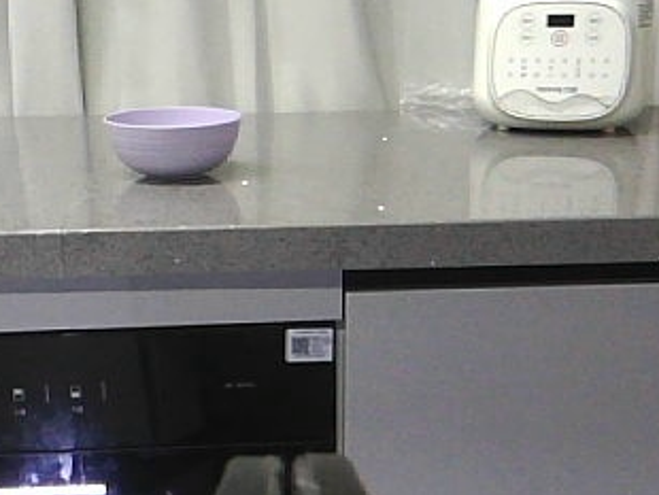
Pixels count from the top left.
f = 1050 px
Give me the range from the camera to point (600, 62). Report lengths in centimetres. 119.7 centimetres from the camera.
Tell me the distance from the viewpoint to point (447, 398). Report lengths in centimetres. Roughly 91.1 centimetres from the viewpoint.
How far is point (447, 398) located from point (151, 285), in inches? Roughly 10.6 inches.
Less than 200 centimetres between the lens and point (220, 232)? yes
